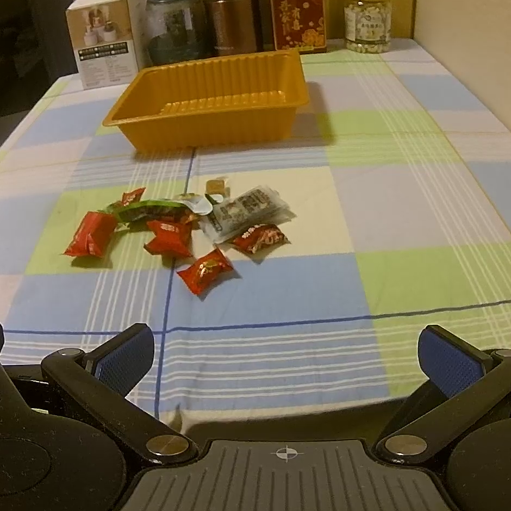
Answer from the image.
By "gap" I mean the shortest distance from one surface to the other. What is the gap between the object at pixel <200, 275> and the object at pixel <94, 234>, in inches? 3.6 inches
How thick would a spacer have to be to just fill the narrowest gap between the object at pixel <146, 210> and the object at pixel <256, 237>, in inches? 2.2 inches
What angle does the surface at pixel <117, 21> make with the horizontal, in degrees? 90 deg
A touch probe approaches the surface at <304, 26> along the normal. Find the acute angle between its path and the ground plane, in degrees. 1 deg
